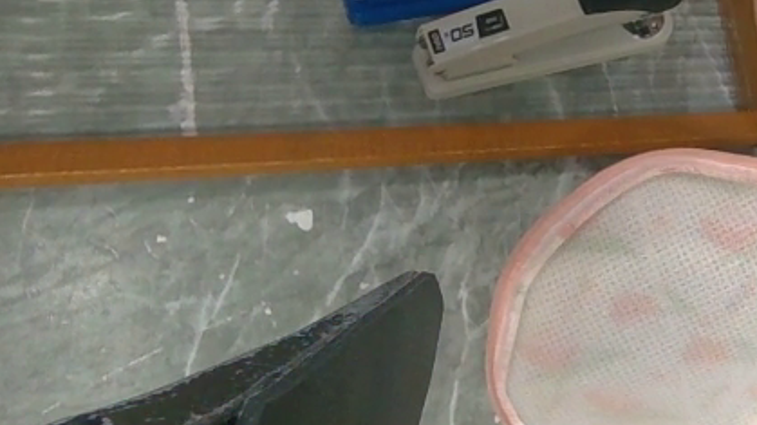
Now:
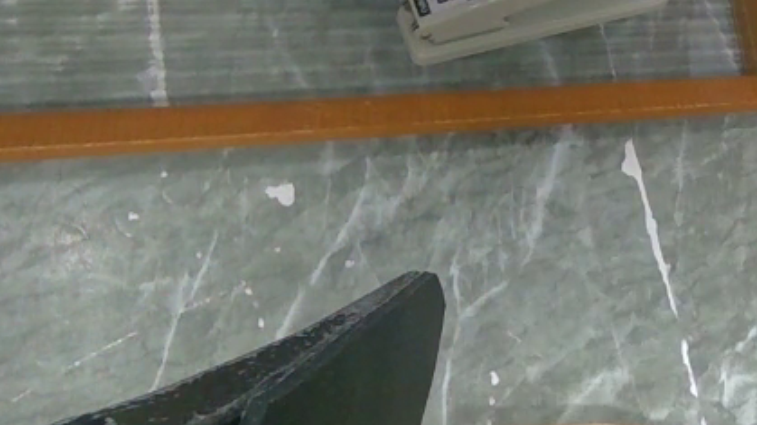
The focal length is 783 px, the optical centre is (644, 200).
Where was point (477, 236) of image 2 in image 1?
[485, 260]
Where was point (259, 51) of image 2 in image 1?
[282, 85]
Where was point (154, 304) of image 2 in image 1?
[178, 322]
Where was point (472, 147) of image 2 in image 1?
[481, 176]
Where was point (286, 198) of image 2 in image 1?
[305, 223]
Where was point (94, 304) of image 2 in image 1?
[122, 322]
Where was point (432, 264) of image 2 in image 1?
[442, 287]
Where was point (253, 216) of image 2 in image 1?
[274, 240]
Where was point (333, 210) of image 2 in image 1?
[349, 235]
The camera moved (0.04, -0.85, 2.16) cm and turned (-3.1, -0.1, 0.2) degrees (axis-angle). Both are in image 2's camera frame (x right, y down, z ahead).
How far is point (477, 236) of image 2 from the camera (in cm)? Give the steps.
In image 1: (485, 260)
Lens distortion: small
Without the rotation = (485, 260) rotated by (3.1, 0.1, -0.2) degrees = (487, 218)
Shift in y = 218 - 236 = -18 px
Pixels from centre = 218 - 200 = 18 px
Depth = (focal length · move down - pixels from centre · move ahead) / shift = (783 · (-0.85) - 18 · 2.16) / (-18) = (-665.55 - 38.88) / (-18) = -704.43 / (-18) = 39.1 cm
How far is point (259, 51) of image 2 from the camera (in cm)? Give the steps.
In image 1: (282, 85)
Lens distortion: small
Without the rotation = (282, 85) rotated by (3.1, 0.1, -0.2) degrees = (280, 43)
Shift in x = 280 - 259 = 21 px
Pixels from centre = 280 - 644 = -364 px
Depth = (focal length · move right - pixels from centre · move ahead) / shift = (783 · 0.04 - (-364) · 2.16) / 21 = (31.32 - (-786.24)) / 21 = 817.56 / 21 = 38.9 cm
